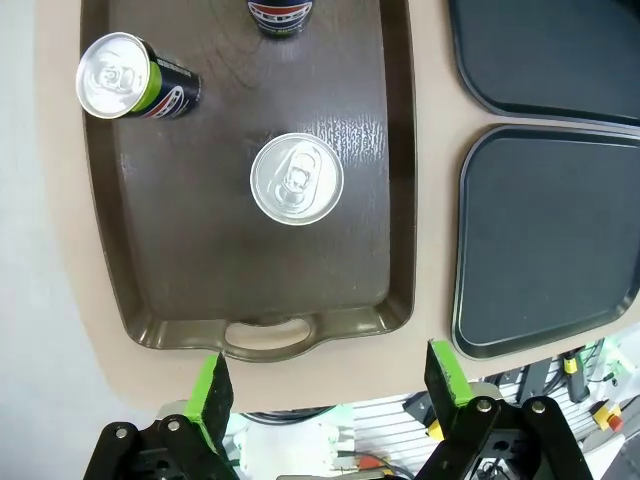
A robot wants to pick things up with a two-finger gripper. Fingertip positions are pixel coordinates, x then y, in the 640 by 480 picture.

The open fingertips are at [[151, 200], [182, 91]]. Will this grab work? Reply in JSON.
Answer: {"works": false, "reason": "slips"}

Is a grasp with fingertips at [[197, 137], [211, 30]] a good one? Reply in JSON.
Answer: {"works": false, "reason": "misses"}

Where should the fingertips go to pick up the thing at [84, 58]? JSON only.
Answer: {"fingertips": [[117, 133], [152, 27]]}

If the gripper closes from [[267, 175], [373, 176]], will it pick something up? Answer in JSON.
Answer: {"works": false, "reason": "finger_hits_object"}

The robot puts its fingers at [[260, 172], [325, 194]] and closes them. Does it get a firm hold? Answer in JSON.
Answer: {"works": false, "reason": "too_narrow"}

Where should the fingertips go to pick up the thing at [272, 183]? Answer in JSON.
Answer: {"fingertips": [[238, 178], [351, 169]]}

